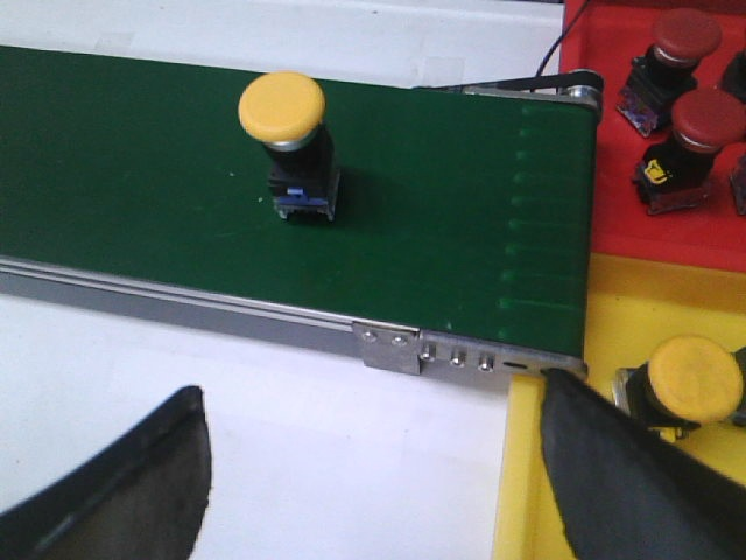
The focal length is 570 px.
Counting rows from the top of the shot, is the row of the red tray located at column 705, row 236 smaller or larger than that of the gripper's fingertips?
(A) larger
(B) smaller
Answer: B
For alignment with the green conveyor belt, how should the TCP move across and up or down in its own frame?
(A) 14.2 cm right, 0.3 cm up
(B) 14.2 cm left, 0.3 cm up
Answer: B
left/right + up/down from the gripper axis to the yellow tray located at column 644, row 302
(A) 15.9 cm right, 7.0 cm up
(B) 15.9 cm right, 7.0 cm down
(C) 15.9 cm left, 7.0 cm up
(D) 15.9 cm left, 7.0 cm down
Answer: B
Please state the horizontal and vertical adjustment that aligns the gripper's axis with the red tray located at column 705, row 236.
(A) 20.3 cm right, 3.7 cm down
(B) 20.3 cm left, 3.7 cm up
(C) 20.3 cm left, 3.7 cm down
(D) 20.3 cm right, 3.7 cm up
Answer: A
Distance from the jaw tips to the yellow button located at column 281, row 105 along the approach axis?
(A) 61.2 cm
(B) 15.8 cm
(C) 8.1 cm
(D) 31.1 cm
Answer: B
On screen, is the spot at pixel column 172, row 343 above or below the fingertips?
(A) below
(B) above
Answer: B
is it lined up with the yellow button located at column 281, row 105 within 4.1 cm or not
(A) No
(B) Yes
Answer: A
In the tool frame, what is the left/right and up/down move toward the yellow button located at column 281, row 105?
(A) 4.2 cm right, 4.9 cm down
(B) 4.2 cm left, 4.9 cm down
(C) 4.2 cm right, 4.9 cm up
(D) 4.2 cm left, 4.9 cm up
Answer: D
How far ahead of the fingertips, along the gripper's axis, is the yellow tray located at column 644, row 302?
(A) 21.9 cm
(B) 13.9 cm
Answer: A
